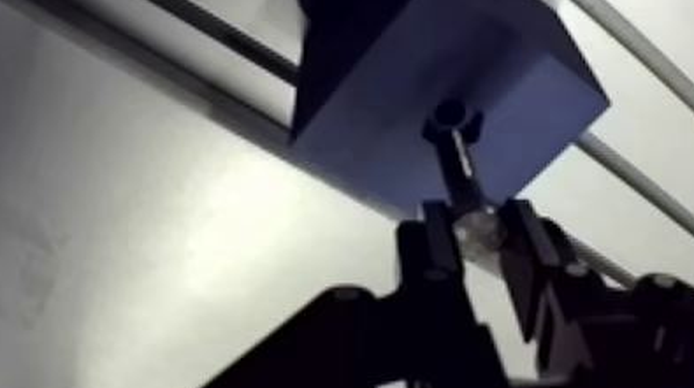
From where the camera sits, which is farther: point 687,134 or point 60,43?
point 687,134

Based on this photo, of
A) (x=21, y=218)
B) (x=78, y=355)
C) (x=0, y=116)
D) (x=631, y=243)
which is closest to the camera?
(x=0, y=116)

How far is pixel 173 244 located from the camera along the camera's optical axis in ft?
1.062

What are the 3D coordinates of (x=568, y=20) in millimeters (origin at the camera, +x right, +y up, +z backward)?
(90, 70, -259)

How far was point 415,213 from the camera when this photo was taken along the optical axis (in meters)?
0.232

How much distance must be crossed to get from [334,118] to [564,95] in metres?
0.072

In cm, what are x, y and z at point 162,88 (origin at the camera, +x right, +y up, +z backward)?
(-7.6, 4.3, -27.0)

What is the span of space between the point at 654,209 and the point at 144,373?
30.9cm

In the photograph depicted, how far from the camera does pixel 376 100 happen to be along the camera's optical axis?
202 mm

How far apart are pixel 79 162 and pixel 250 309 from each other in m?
0.120

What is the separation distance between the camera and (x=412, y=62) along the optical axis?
0.637 feet

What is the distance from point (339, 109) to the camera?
204 millimetres

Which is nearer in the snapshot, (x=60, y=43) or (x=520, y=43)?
(x=520, y=43)

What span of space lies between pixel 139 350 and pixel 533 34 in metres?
0.293

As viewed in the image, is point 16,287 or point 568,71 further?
point 16,287

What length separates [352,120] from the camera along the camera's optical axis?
0.207 m

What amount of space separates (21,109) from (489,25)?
20.6 cm

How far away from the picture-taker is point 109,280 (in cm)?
34.0

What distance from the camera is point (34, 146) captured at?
0.941 ft

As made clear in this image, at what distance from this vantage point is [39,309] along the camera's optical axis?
1.177 feet

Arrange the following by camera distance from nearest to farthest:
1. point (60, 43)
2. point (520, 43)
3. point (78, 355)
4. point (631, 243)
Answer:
point (520, 43) < point (60, 43) < point (631, 243) < point (78, 355)

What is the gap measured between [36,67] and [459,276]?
20.9cm

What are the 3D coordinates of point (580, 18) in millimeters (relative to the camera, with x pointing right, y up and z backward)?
(95, 71, -257)
